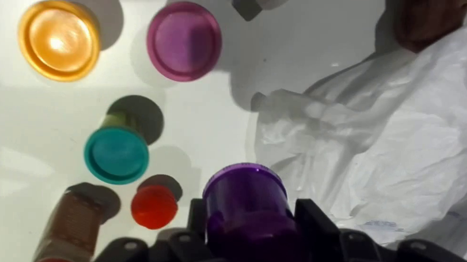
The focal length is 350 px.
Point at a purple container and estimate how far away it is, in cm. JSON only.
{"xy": [184, 32], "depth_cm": 23.2}
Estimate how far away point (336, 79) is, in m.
0.308
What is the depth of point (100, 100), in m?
0.304
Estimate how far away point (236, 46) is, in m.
0.289
